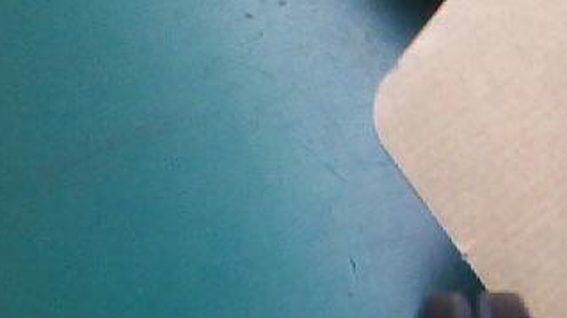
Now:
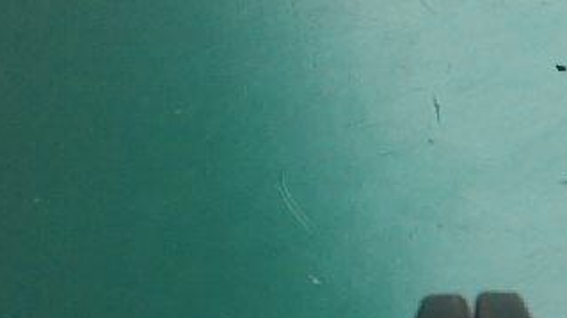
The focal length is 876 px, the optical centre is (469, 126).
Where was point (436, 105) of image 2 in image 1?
[352, 263]
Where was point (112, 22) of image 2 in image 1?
[75, 214]
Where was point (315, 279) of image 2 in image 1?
out of view
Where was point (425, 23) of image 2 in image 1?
[338, 192]
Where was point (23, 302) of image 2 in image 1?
out of view
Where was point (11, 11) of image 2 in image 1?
out of view
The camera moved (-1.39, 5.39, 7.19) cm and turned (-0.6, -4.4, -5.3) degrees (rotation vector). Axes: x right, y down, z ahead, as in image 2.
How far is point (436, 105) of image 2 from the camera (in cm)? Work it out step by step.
Match in image 1: (352, 263)
Lens distortion: small
Corrected for the turn = (352, 263) rotated by (0.6, 4.4, 5.3) degrees = (408, 244)
Disparity in y = 244 - 105 = 139 px
Pixels from centre = 244 - 126 = 118 px
Depth = (focal length * move down - pixels from centre * move ahead) / disparity = (876 * 5.39 - 118 * 7.19) / 139 = (4721.64 - 848.42) / 139 = 3873.22 / 139 = 27.9 cm
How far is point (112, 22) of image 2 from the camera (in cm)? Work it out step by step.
Match in image 1: (75, 214)
Lens distortion: small
Corrected for the turn = (75, 214) rotated by (0.6, 4.4, 5.3) degrees = (148, 170)
Disparity in y = 170 - 22 = 148 px
Pixels from centre = 170 - 126 = 44 px
Depth = (focal length * move down - pixels from centre * move ahead) / disparity = (876 * 5.39 - 44 * 7.19) / 148 = (4721.64 - 316.36) / 148 = 4405.28 / 148 = 29.8 cm
